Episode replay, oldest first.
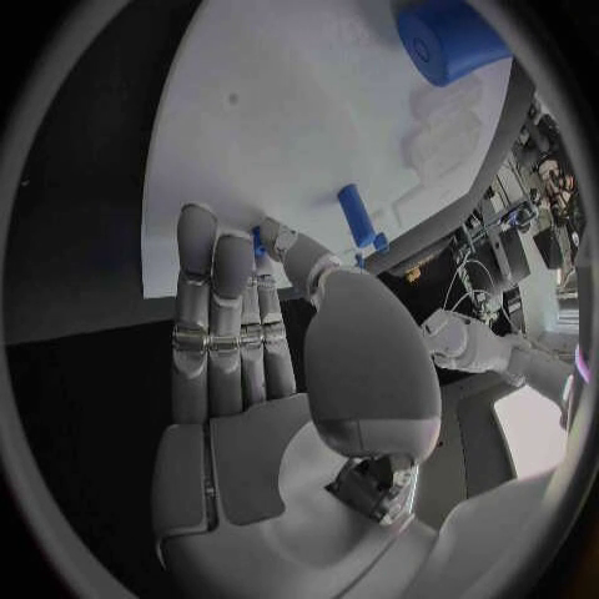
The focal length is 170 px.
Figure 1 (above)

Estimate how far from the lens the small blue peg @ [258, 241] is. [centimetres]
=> Somewhere near 11.8 cm.
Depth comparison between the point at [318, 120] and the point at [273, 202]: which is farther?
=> I'd go with the point at [273, 202].
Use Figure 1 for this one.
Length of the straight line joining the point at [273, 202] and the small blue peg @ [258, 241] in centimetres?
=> Around 2.5 cm.
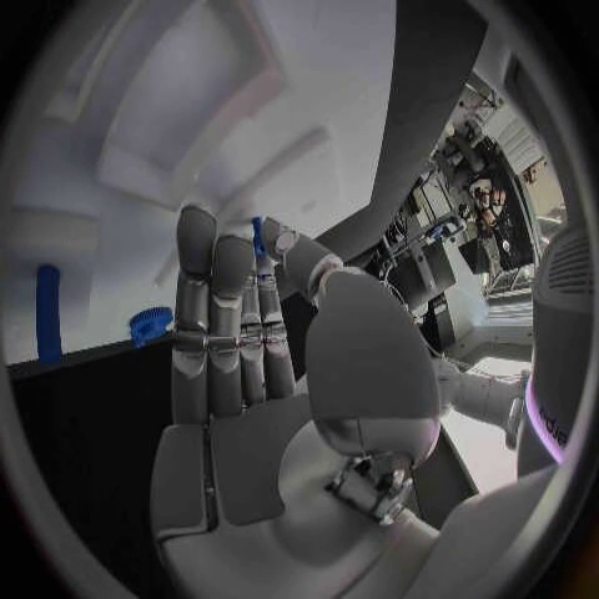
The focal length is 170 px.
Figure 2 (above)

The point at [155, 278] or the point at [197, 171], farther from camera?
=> The more distant is the point at [155, 278].
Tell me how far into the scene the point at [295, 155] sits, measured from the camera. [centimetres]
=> 9.1 cm.
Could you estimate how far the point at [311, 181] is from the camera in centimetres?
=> Roughly 12.1 cm.
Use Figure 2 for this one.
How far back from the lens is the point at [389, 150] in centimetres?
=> That's 12.7 cm.
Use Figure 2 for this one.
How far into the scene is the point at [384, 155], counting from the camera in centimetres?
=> Depth: 13.2 cm.
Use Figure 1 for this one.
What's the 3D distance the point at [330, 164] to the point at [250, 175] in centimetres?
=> Best guess: 5.4 cm.
